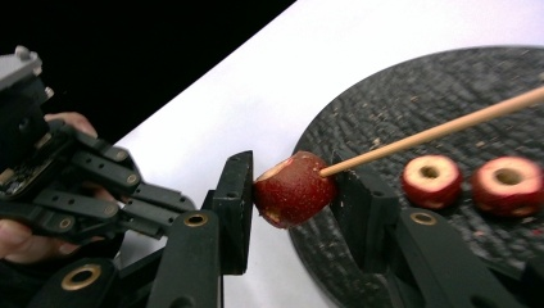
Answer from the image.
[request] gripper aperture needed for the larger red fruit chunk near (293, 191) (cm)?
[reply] 2.4 centimeters.
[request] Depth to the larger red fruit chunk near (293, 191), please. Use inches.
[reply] 3.5 inches.
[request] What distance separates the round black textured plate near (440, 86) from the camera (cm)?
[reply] 20.8 centimeters.
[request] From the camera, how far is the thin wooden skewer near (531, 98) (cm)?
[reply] 5.2 centimeters.
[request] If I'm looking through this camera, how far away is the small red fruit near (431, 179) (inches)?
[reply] 6.1 inches.
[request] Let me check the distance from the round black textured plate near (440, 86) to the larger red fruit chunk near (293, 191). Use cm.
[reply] 18.1 centimeters.
